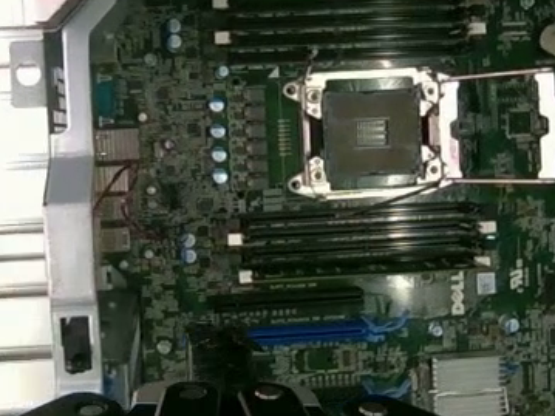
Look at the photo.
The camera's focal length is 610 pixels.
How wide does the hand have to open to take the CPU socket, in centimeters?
8.7 cm

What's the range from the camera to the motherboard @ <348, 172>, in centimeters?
36.0 cm

